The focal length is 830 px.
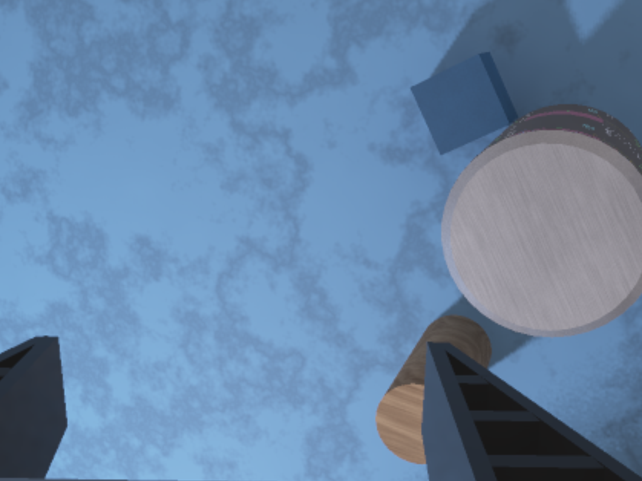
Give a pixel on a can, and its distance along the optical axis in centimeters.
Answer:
(553, 222), 28.3 centimeters

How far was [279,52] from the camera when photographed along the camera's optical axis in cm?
41.6

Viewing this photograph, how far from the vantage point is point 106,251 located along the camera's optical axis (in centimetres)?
47.9

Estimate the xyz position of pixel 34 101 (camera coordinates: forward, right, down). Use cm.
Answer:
(47.0, -16.1, -7.8)

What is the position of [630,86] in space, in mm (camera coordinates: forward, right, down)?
(367, 136, -68)

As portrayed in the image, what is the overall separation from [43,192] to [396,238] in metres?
0.210

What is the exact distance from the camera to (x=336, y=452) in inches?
18.12

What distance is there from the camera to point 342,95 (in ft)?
1.348

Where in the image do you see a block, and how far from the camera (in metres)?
[465, 103], 0.360 metres

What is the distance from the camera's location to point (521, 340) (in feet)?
1.347

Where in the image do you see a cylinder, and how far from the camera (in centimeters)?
(409, 385), 33.9 centimeters

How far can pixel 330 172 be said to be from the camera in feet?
1.386

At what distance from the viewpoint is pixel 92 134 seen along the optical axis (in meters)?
0.463

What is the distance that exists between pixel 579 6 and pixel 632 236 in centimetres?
13.6

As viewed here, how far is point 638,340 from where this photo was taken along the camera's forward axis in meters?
0.392

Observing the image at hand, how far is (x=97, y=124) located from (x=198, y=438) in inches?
7.47

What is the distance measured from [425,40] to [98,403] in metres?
0.291
